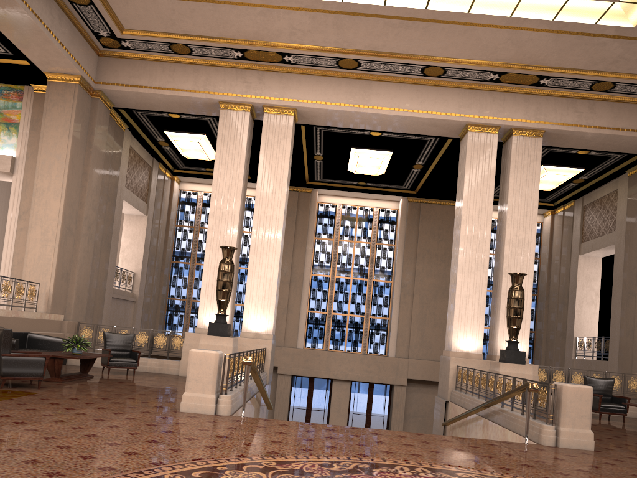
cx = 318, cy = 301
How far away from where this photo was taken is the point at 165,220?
19.2m

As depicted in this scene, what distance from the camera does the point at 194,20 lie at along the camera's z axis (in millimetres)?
11179

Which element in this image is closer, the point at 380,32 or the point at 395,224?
the point at 380,32

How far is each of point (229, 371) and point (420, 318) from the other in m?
12.8

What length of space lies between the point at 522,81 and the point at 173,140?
369 inches

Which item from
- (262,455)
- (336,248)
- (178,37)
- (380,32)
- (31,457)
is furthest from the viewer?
(336,248)

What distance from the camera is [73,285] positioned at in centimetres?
1248

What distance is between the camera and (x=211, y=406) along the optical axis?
703cm

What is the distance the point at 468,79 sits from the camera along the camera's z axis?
12.4m

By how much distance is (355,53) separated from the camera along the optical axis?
464 inches

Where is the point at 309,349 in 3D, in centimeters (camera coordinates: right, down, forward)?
(-31, 162, 1872)

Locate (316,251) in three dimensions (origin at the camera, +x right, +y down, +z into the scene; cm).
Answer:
(-6, -185, 1995)

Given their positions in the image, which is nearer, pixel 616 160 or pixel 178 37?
pixel 178 37

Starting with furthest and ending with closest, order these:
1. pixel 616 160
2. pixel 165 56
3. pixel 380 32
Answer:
pixel 616 160 → pixel 165 56 → pixel 380 32

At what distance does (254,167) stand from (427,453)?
532 inches

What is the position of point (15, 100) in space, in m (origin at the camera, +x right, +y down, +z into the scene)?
(-7.10, -4.71, 12.83)

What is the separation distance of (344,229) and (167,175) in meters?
6.48

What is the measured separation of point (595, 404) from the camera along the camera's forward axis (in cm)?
1097

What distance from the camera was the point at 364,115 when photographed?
12.7 metres

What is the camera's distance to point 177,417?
6.59 meters

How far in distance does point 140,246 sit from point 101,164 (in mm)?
4396

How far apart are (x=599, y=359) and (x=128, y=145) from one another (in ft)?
56.6

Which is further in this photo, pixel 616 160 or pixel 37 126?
pixel 616 160
